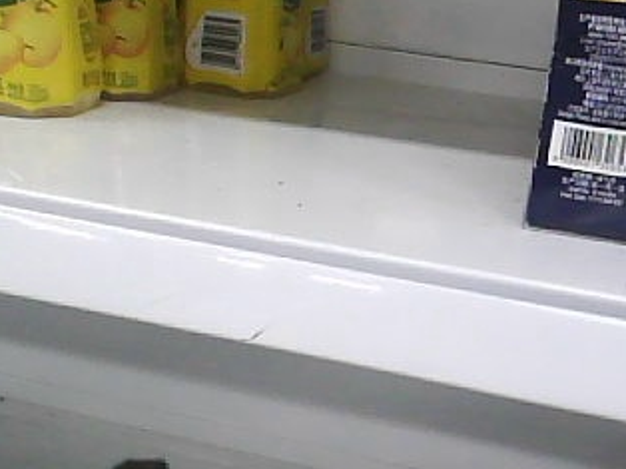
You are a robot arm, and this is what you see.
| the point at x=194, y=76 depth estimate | 54.0 centimeters |
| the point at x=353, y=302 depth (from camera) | 29.4 centimeters |
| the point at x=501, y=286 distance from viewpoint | 28.5 centimeters |
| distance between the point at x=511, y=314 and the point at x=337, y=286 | 5.3 centimeters |
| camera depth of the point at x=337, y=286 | 29.6 centimeters |
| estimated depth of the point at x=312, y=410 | 73.0 centimeters |
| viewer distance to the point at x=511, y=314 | 27.8 centimeters |
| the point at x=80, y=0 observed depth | 44.9 centimeters |
